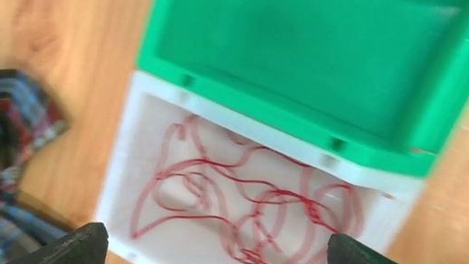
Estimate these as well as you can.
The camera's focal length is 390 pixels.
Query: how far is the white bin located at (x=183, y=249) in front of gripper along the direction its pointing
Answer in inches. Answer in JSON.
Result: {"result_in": 2.6}
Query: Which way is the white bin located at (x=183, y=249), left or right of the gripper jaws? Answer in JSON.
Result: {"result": "left"}
